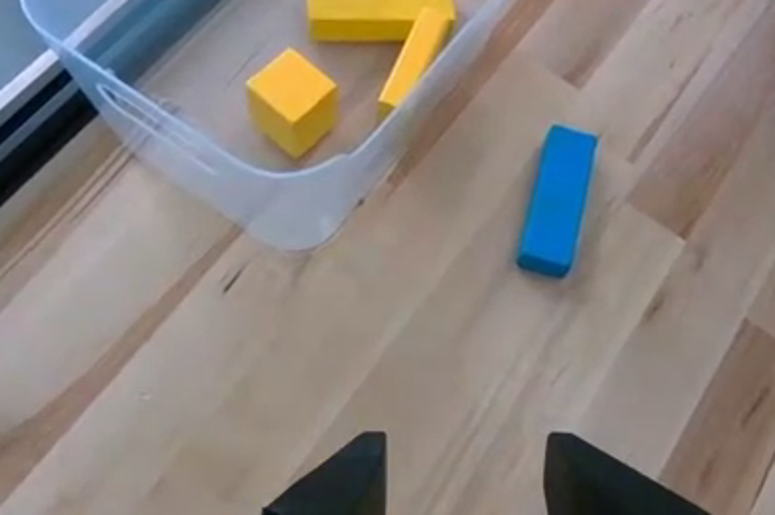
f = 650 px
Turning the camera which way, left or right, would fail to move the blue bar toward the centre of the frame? left
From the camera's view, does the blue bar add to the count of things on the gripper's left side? no
